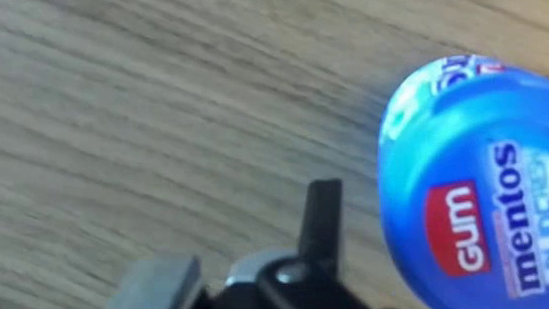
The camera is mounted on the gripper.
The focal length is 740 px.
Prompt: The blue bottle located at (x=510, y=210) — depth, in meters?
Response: ~0.136 m.

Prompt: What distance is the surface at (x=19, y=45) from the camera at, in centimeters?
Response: ~26.4 cm.

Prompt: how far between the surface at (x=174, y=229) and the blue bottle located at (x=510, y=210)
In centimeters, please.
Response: ~15.4 cm.

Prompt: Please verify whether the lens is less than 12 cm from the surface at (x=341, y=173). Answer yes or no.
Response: No.

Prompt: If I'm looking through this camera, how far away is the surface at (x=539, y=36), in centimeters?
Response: ~23.3 cm.

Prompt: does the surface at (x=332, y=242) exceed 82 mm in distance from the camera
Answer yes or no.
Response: Yes.

